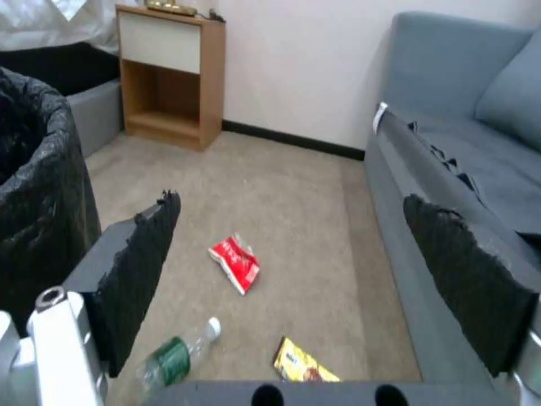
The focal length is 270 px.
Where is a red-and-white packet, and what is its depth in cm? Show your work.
Position in the image: (236, 263)
Edges: (222, 240), (254, 281)
Span in pixels = √((254 - 222)² + (281 - 240)²) = 52 px
True span ≈ 15.3 cm
Depth = focal length × true span / span in pixels = 270 × 15.3 / 52 = 79.4 cm
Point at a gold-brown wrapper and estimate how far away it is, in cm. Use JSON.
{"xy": [304, 361], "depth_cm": 56.1}
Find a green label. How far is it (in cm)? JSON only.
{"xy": [175, 356], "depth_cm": 48.3}
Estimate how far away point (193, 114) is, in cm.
152.2
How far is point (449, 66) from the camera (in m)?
1.198
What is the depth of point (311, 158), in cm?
147.7
